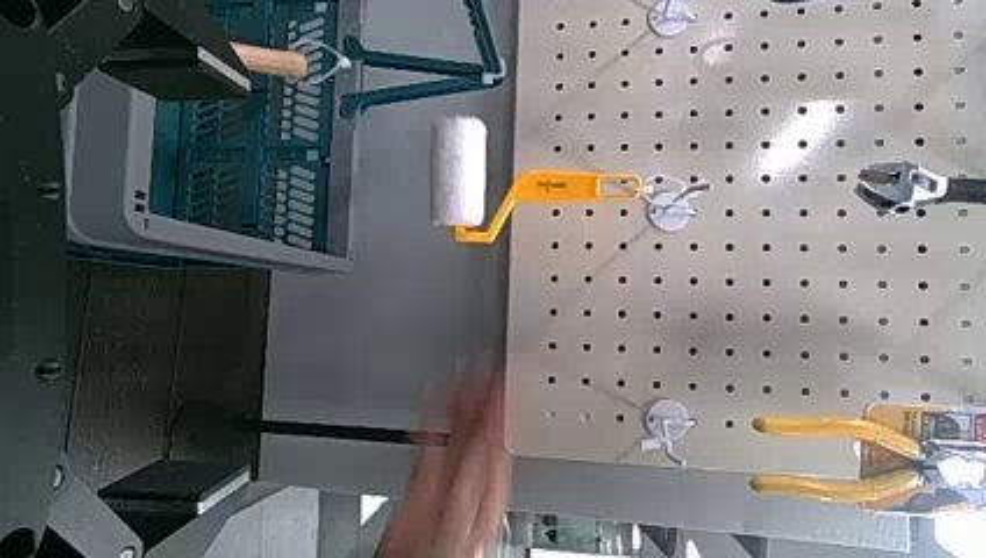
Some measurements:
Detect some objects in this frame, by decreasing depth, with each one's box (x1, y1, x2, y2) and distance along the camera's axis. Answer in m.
- white wall hook: [644, 174, 714, 233], 0.425 m
- white wall hook: [642, 400, 698, 467], 0.411 m
- white pegboard: [507, 0, 986, 477], 0.407 m
- teal plastic basket: [151, 0, 337, 251], 0.385 m
- yellow paint roller: [433, 116, 646, 244], 0.359 m
- yellow handled pliers: [751, 416, 933, 505], 0.311 m

